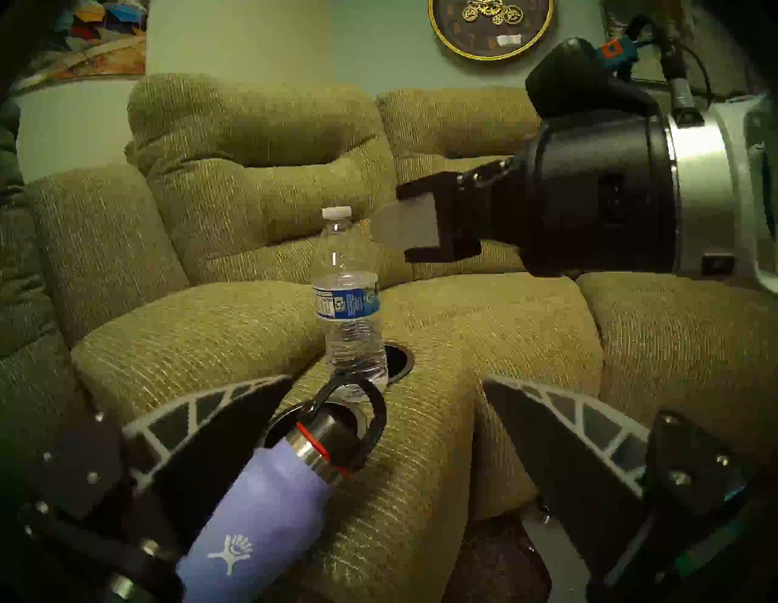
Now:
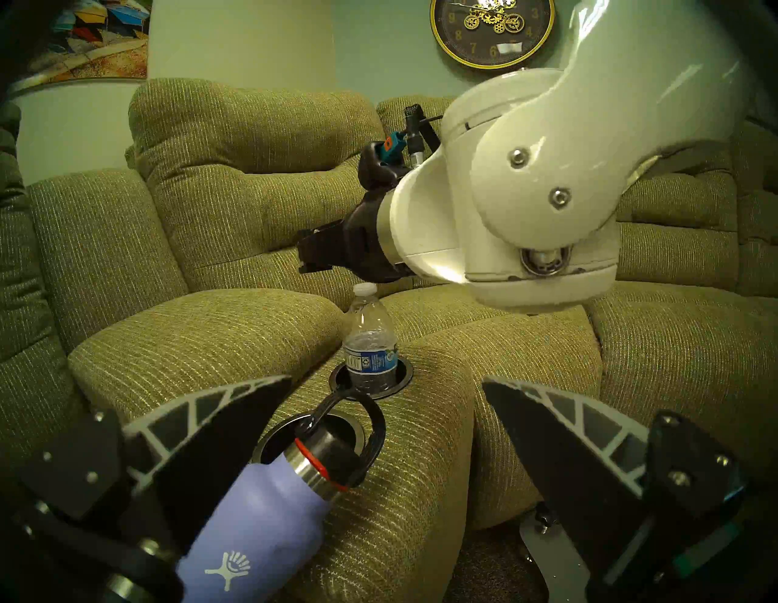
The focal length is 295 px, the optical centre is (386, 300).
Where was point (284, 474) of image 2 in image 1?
[287, 459]
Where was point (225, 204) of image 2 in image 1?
[225, 198]
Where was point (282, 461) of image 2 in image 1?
[284, 445]
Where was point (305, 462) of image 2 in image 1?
[308, 446]
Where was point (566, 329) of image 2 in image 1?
[567, 319]
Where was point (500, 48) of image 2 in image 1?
[499, 40]
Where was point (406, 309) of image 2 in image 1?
[407, 301]
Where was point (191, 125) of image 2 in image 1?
[190, 119]
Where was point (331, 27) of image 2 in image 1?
[328, 20]
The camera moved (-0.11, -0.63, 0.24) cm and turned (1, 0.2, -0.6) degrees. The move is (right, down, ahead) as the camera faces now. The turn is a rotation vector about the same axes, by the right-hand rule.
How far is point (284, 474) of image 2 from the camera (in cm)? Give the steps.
Same point in image 1: (287, 459)
Lens distortion: too large to triangulate
Depth ≈ 16.5 cm
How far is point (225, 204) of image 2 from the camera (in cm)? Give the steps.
Same point in image 1: (225, 198)
Lens distortion: too large to triangulate
Depth ≈ 61.9 cm
